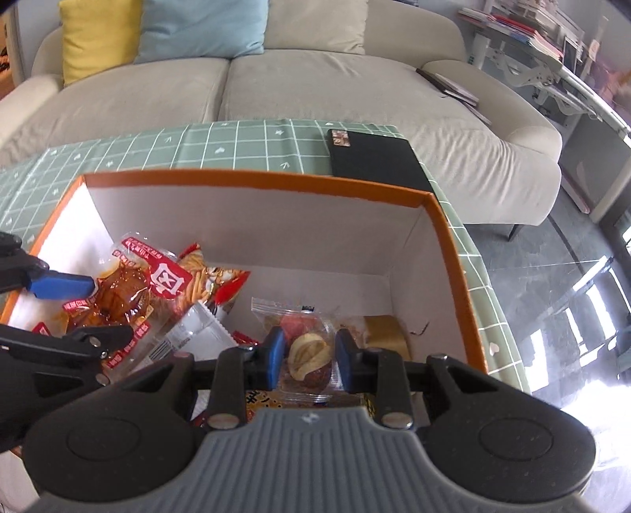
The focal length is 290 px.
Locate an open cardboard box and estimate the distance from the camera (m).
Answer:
(252, 182), 0.207 m

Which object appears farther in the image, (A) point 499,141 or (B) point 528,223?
(B) point 528,223

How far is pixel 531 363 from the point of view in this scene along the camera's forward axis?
74.7cm

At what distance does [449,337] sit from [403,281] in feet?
0.303

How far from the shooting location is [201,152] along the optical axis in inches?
15.98

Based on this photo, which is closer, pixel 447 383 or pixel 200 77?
pixel 447 383

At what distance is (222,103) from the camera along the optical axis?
1.782 feet

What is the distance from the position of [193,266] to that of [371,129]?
0.441m

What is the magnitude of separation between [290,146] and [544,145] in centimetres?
83.2

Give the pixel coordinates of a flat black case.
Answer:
(375, 157)

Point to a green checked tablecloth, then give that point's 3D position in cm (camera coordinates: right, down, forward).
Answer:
[245,145], at (-10.4, -18.7, 42.5)

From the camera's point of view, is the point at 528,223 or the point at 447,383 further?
the point at 528,223

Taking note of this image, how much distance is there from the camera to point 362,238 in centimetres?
25.6

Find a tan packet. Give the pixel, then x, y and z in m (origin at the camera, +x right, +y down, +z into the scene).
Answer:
(384,331), at (0.062, 0.056, 0.245)

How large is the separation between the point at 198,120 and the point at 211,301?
451mm

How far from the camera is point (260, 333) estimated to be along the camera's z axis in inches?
9.89

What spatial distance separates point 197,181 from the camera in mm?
204

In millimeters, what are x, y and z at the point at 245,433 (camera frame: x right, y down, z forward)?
(-13, 34, 52)

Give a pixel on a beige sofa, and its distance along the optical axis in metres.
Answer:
[275, 79], 0.597 metres

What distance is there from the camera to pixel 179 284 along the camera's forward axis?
0.202 metres

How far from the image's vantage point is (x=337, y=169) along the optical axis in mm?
389

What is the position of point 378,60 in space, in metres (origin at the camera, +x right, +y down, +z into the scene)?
(0.229, -0.712, 0.822)
